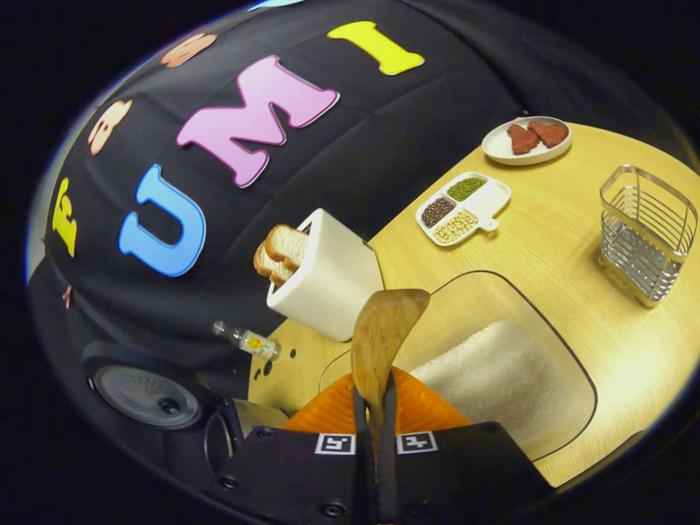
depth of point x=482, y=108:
19.2 inches
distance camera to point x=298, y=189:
21.9 inches
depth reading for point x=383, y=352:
3.9 inches
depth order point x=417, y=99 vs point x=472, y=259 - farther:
Point x=417, y=99
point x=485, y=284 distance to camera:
10.0 inches
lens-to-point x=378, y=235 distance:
20.9 inches
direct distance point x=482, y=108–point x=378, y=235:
23.2 inches
